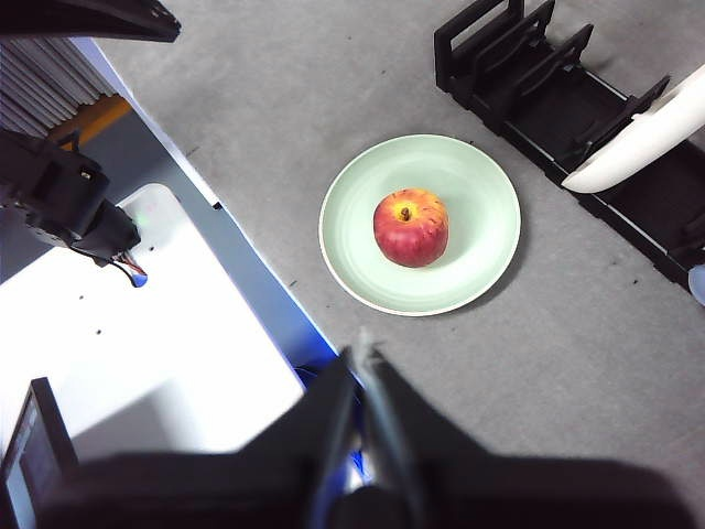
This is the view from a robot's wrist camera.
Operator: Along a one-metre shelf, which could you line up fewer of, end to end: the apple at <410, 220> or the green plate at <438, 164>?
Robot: The green plate
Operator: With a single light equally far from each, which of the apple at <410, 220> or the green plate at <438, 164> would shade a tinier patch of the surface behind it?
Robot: The apple
